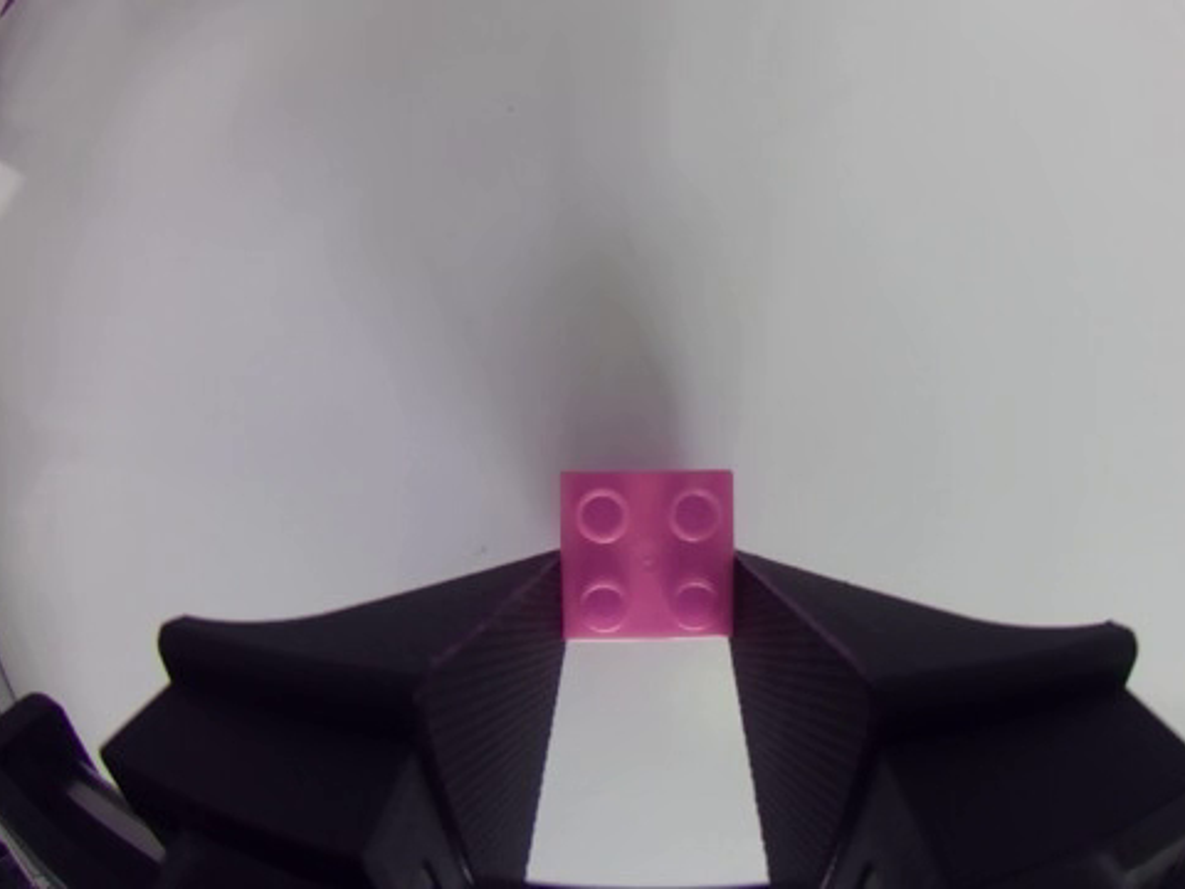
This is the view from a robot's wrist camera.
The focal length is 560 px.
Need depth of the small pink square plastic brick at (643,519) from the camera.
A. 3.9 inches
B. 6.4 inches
A.
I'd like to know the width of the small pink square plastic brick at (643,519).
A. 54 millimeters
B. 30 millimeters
B.
